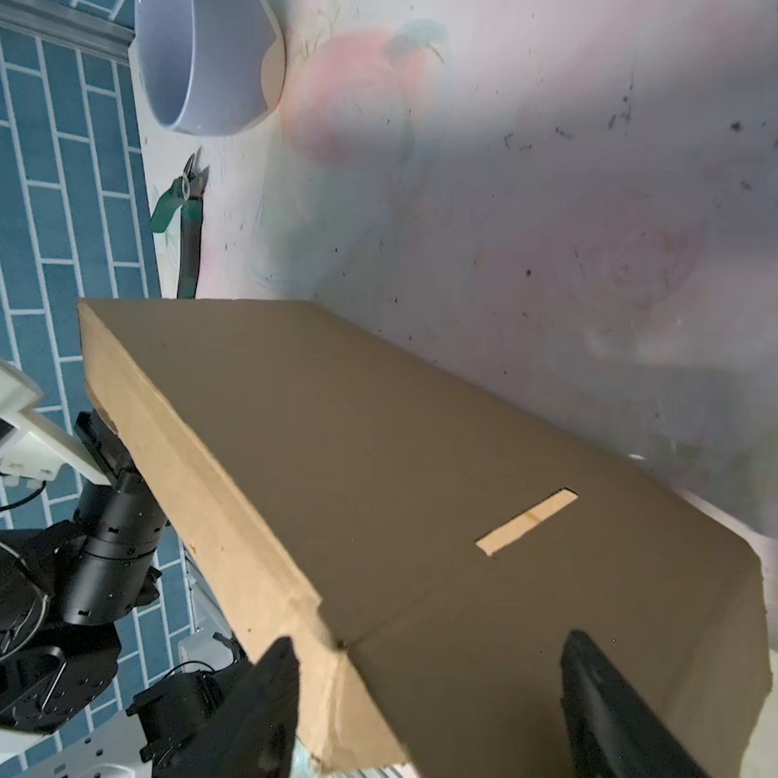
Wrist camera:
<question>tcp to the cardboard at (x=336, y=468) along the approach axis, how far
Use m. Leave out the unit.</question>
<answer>0.068</answer>
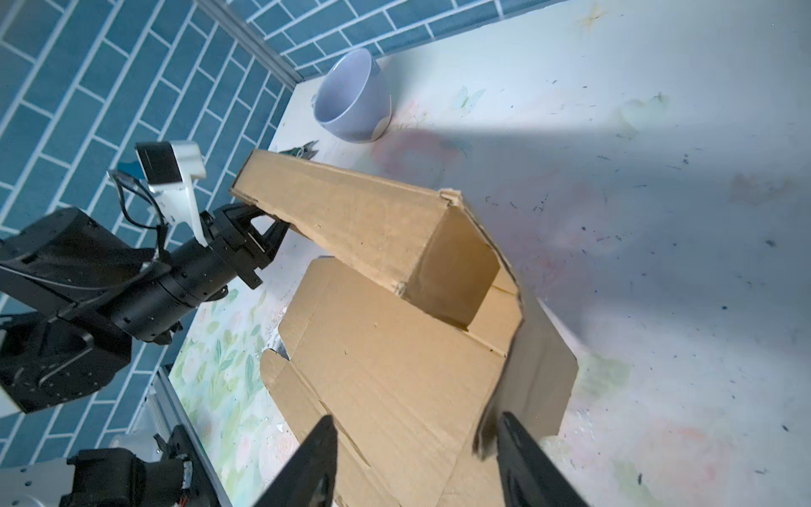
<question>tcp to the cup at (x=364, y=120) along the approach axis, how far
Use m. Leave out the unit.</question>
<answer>0.387</answer>
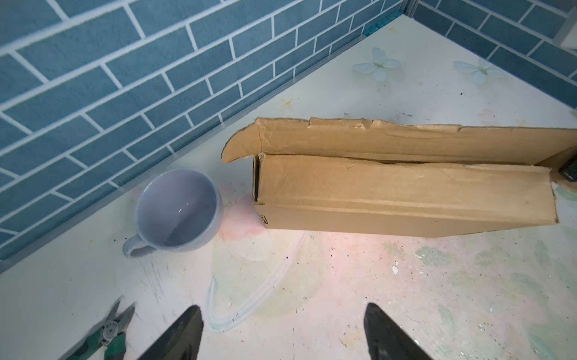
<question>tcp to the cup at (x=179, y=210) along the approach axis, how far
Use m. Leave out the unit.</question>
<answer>0.251</answer>
